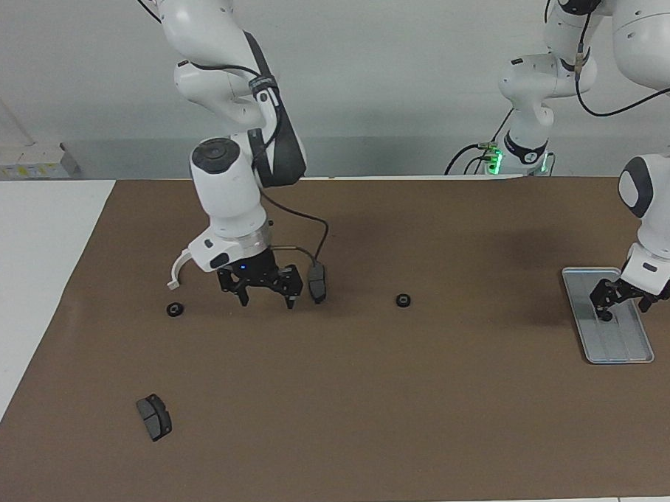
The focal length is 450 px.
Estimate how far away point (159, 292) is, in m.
1.01
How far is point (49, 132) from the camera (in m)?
1.80
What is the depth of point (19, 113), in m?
1.73
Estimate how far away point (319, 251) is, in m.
1.10
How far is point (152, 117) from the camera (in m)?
1.77
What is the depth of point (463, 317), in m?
0.99
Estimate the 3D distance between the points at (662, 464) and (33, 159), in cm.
233.8
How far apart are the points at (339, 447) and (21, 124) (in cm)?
185.5
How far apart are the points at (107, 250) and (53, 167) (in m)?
1.11
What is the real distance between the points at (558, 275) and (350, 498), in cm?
65.8
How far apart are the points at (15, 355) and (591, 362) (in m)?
1.18
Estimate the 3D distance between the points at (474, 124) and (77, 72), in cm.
149.3
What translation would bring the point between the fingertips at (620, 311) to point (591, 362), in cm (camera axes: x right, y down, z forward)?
-5.1, 10.7, 1.7
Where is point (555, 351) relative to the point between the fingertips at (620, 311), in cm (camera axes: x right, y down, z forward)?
-12.1, 8.8, 3.1
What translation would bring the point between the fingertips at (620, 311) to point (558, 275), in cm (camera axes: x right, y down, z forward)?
-7.5, -7.0, 14.0
